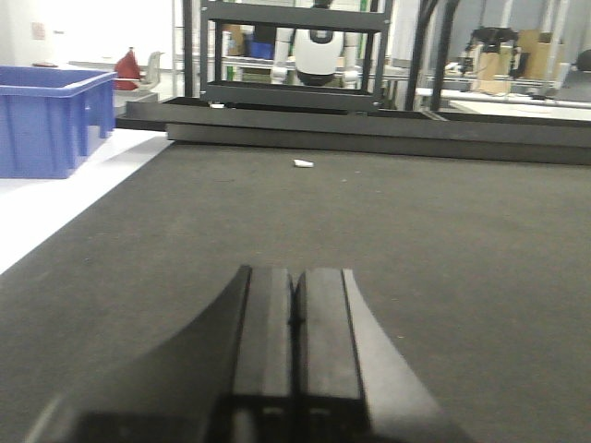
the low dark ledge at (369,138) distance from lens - 101.7 cm.
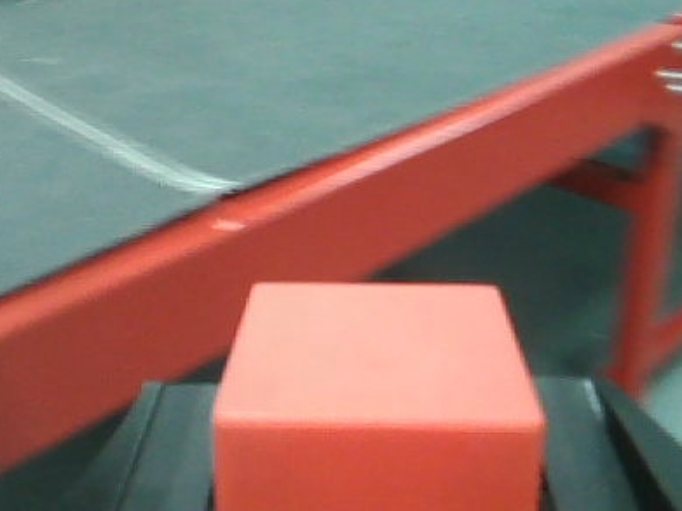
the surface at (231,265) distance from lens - 61.4 cm.
